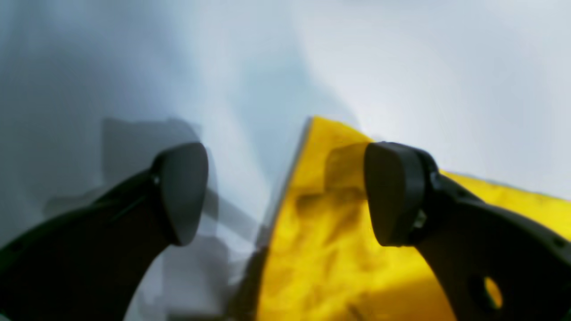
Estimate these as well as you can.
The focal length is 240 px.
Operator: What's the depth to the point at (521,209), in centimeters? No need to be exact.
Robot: 13
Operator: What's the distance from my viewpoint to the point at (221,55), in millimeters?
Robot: 121
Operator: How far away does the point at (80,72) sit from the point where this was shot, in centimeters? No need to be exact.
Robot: 12
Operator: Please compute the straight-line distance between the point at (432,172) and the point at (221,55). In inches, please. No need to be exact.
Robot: 4
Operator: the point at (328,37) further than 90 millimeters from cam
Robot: yes
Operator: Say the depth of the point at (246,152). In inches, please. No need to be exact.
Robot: 5
